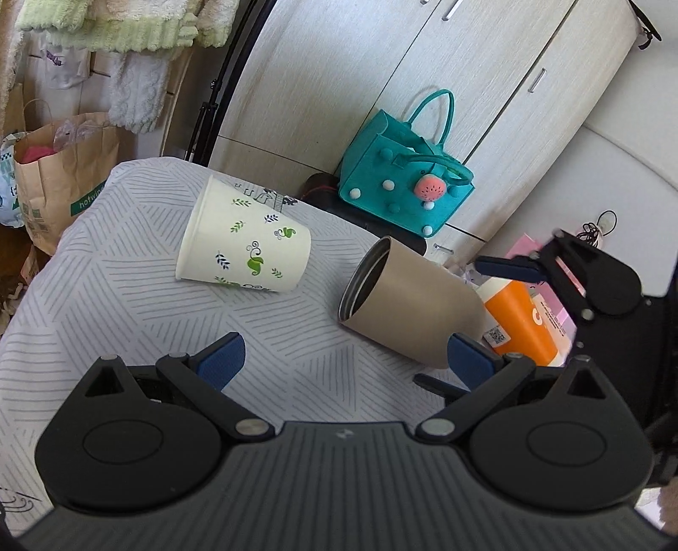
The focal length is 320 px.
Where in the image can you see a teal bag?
[403,182]

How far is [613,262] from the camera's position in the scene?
5.82 inches

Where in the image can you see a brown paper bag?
(55, 170)

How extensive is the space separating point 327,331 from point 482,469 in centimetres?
19.1

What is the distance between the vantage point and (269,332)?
0.679 feet

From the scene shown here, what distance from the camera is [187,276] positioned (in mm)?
182

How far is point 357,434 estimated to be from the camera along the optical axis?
5.5 centimetres

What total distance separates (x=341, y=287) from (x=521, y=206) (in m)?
1.095

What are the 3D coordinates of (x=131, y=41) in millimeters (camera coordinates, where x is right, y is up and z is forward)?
(-308, 319, 296)

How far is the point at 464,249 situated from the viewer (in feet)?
3.877

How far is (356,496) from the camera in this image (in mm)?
40

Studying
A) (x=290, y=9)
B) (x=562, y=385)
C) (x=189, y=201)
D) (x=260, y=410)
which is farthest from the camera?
(x=290, y=9)

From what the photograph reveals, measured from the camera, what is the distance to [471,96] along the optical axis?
75.0 centimetres

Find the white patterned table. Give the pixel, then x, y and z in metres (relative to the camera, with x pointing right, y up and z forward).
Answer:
(106, 263), at (-0.157, -0.002, 0.167)

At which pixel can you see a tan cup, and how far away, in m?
(413, 303), 0.212 m

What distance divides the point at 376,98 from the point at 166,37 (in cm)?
54.2

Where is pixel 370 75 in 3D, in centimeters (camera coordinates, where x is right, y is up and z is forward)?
(6.8, 46.1, 69.1)

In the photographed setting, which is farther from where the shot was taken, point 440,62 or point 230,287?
point 440,62

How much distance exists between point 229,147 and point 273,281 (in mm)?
696

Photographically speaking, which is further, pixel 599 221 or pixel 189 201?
pixel 599 221

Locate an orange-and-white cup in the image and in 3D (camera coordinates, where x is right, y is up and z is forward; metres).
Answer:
(519, 316), at (0.187, -0.059, 0.295)

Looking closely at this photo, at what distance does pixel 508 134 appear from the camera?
2.782 ft

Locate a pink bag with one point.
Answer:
[564,314]
